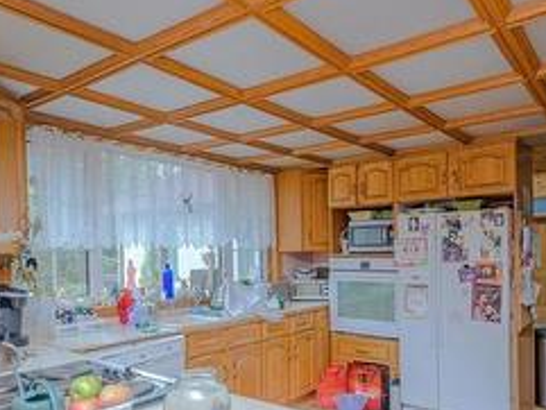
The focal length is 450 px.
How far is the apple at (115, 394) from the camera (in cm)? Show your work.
Endpoints: (98, 397), (132, 390)
Actual size ≈ 9.0 cm
Size in the image = √((132 − 98)² + (397 − 390)²) = 35 px
Distance from the camera = focal length × actual size ÷ size in the image = 450 × 9.0 ÷ 35 = 115.7 cm
